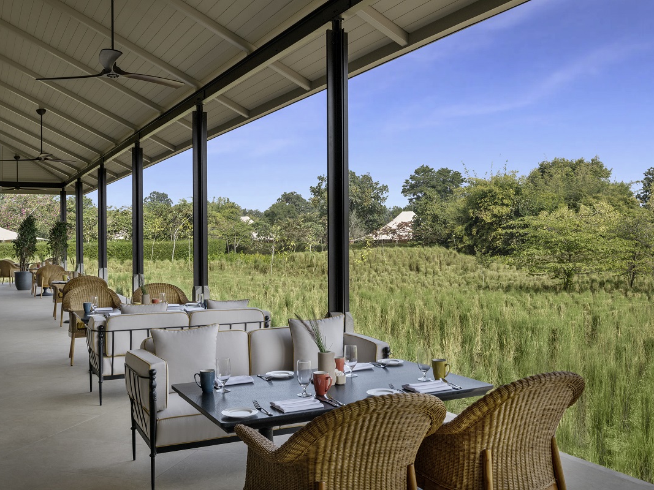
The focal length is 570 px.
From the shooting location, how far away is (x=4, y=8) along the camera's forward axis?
22.6 feet

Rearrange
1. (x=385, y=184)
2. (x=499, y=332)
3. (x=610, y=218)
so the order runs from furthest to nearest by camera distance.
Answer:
(x=385, y=184), (x=610, y=218), (x=499, y=332)

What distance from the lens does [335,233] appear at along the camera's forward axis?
4.80 m

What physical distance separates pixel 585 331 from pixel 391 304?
343 centimetres

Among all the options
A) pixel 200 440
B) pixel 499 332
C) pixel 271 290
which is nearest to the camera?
pixel 200 440

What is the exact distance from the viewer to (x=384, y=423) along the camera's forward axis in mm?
2013

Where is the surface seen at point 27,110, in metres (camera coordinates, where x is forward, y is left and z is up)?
(11.49, 5.99, 2.70)

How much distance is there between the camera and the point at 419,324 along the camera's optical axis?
7948 millimetres

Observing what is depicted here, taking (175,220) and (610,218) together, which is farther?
(175,220)

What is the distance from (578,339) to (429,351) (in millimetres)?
1612

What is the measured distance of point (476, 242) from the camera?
1211 centimetres

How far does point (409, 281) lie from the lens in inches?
520

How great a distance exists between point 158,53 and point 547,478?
627 cm

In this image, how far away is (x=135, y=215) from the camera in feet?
35.1

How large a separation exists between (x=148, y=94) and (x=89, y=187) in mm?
11342

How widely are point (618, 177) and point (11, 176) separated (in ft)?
53.3

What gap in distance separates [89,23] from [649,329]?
22.1ft

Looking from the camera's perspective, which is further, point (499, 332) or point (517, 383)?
point (499, 332)

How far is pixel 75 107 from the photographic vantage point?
33.9 ft

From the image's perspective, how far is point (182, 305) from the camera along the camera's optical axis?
6539 mm

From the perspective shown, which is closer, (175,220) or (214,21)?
(214,21)

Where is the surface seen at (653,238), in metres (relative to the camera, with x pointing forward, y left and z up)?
(6.23, -3.66, 0.07)

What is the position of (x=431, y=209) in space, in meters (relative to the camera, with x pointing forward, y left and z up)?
(14.48, -2.70, 0.92)
